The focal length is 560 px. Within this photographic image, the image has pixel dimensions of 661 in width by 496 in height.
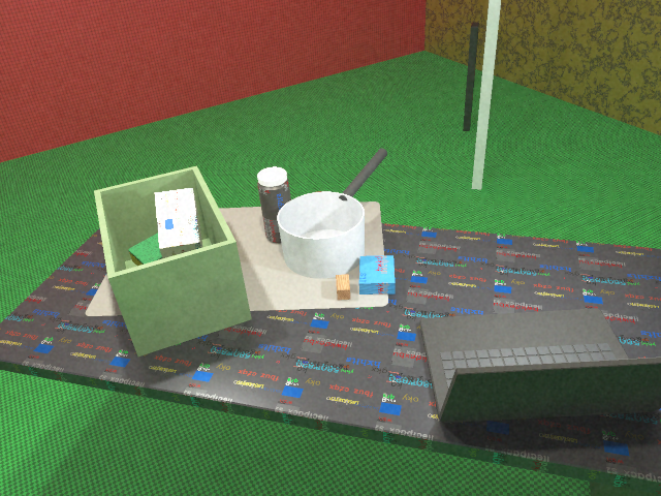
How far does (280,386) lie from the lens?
876 millimetres

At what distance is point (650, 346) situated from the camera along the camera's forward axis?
2.928 feet

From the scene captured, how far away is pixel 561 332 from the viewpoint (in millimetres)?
914

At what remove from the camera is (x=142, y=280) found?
2.866 feet

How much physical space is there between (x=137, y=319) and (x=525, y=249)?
0.74 metres

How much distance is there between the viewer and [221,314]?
971 millimetres

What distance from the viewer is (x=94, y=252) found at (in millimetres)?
1210

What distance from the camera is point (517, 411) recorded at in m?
0.77

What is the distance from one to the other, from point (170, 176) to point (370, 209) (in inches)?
17.36

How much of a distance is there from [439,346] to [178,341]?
440mm

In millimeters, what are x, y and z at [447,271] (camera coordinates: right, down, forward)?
(225, 45, 1079)

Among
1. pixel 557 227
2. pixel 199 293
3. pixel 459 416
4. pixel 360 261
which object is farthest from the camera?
pixel 557 227

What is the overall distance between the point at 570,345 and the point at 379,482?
0.87 metres

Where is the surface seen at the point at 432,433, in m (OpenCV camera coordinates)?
(0.143, 0.260, 0.790)

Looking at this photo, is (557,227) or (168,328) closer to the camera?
(168,328)

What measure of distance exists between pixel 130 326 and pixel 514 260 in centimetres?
71.2

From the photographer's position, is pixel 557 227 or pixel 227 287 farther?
pixel 557 227

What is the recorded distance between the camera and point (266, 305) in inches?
40.65

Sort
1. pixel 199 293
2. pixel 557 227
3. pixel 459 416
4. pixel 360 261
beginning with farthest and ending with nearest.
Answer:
pixel 557 227, pixel 360 261, pixel 199 293, pixel 459 416

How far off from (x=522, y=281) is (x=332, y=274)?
354 millimetres

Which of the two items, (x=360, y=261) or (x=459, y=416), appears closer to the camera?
(x=459, y=416)

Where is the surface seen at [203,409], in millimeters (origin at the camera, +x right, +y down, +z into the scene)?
(-404, 517, 1799)

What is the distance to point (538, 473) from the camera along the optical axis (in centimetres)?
154.5
